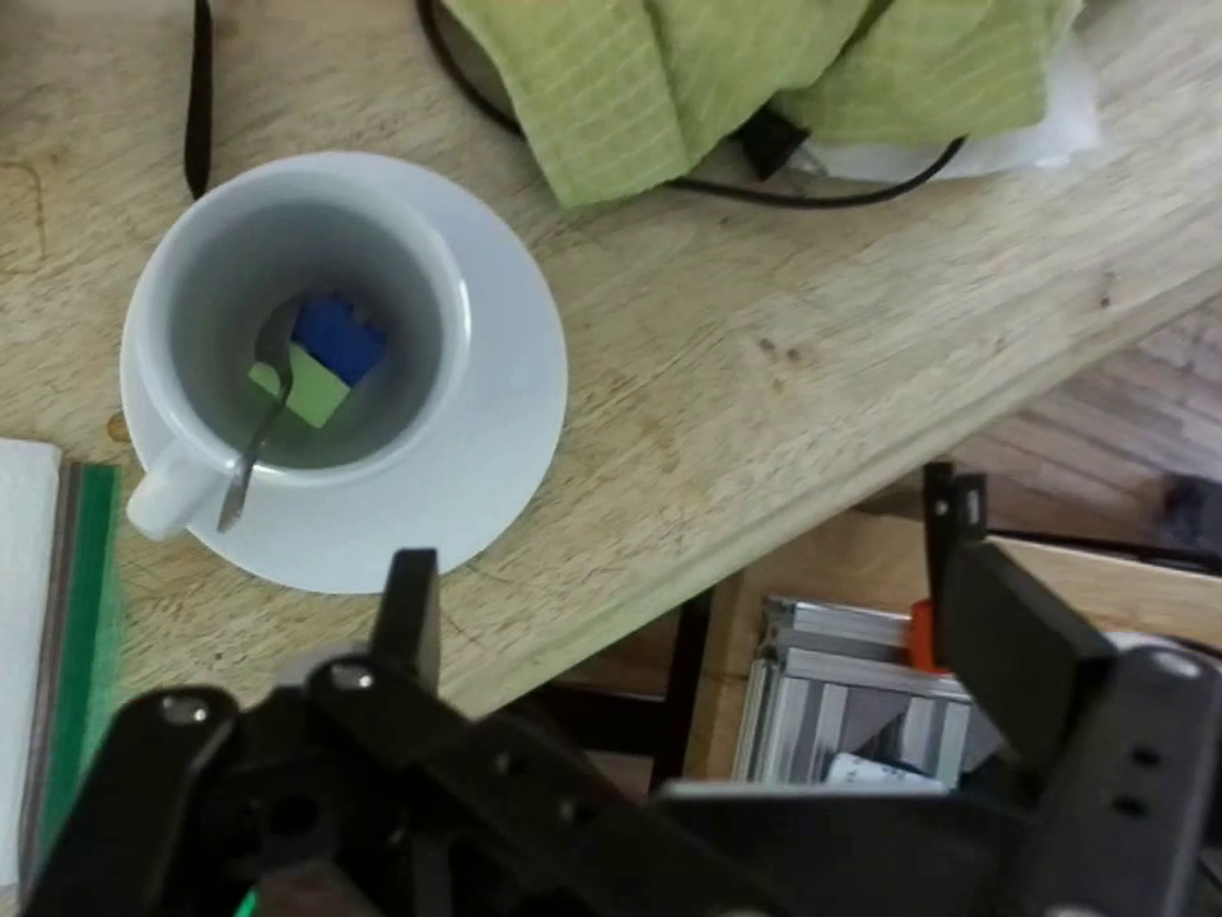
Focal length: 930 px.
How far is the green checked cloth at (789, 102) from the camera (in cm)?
37.9
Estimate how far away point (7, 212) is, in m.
0.355
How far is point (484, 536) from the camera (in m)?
0.378
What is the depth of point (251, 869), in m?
0.112
